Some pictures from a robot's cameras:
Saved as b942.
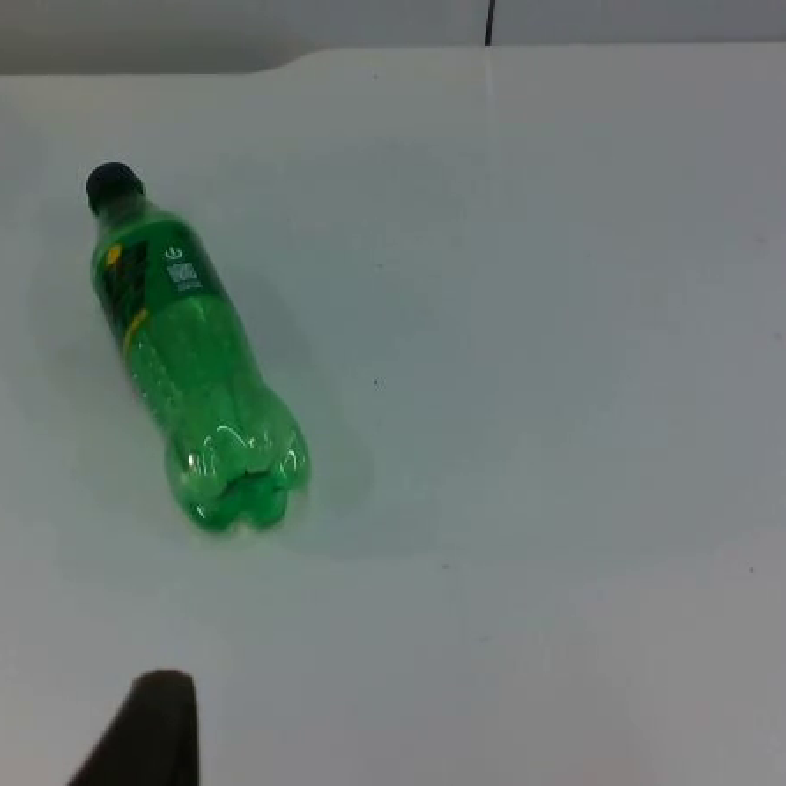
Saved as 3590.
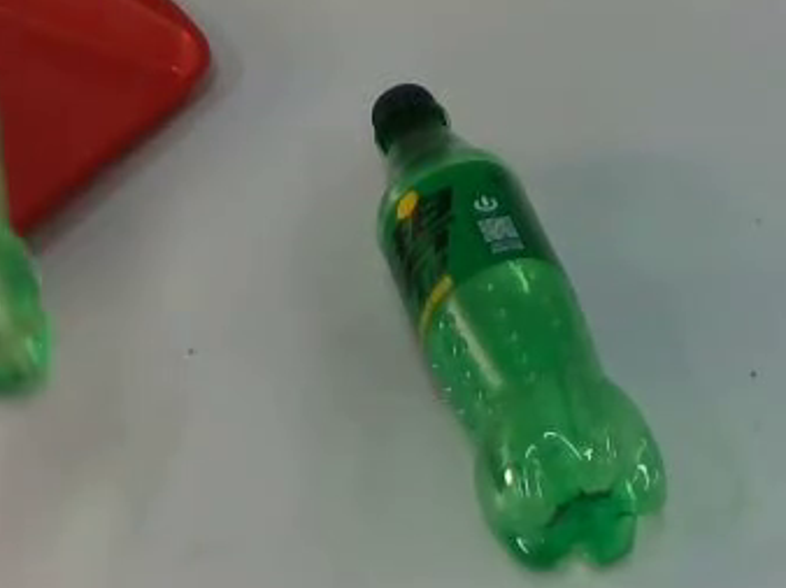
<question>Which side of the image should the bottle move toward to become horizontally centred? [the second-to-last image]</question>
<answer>Right</answer>
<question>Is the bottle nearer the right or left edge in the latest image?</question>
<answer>Right</answer>
